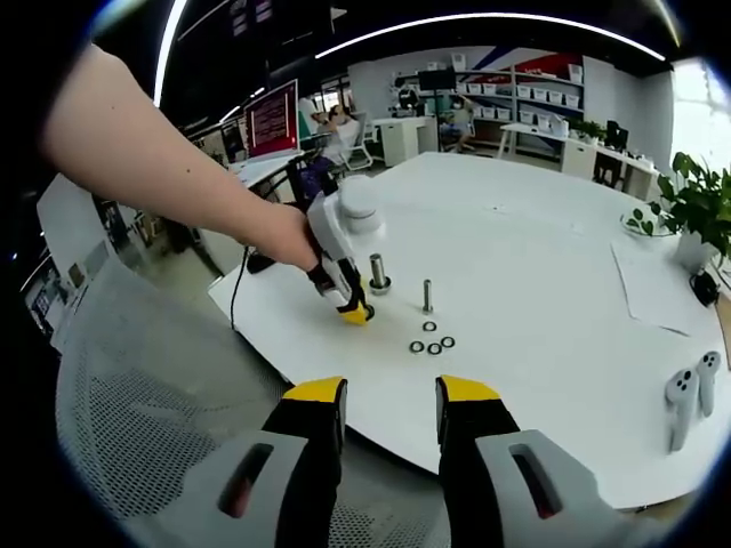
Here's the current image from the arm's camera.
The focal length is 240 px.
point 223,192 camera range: 17.9 centimeters
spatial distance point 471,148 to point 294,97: 467.8 centimeters
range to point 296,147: 62.1 centimeters
